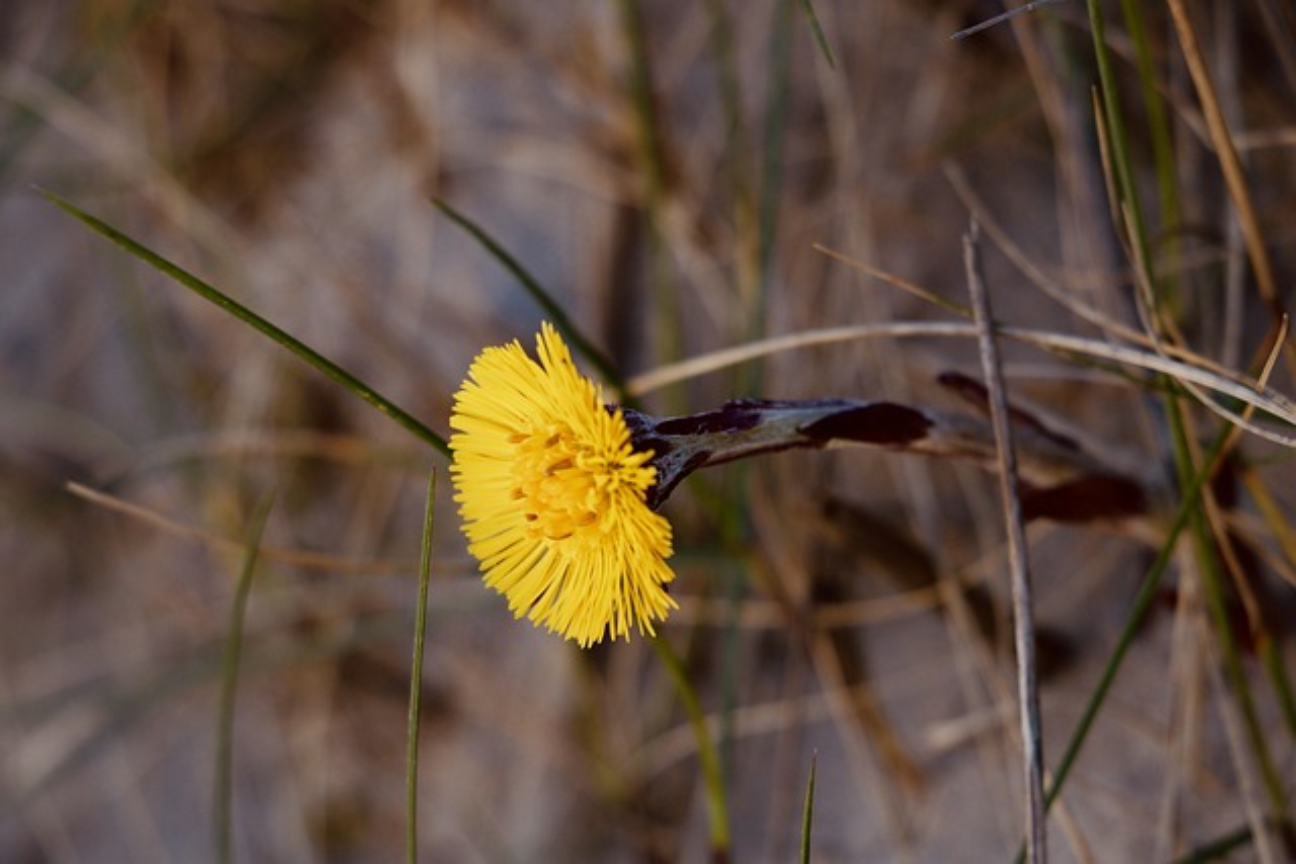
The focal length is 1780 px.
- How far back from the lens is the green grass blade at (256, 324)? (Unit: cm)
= 13.4
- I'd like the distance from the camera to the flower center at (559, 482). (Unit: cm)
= 12.9
